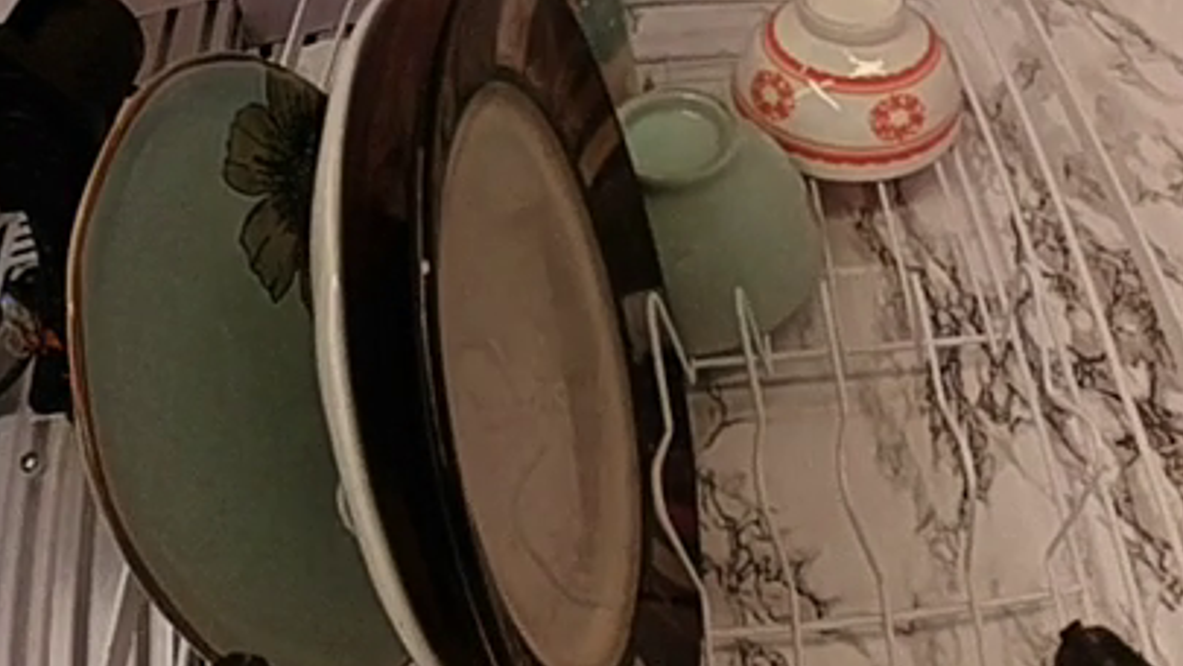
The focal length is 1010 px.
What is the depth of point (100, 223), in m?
0.222
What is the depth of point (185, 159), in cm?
26.6
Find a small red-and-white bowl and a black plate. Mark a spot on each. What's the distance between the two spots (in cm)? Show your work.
Small red-and-white bowl: at (842, 77), depth ≈ 42.4 cm
Black plate: at (538, 261), depth ≈ 28.3 cm
Gap in the image plane ≈ 13.4 cm
Depth gap = 42.4 - 28.3 = 14.1 cm
Straight-line distance = √(gap in the image plane² + depth gap²) = √(13.4² + 14.1²) = 19.5 cm
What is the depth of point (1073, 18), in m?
0.565
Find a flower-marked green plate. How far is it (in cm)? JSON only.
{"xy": [208, 451], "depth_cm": 24.0}
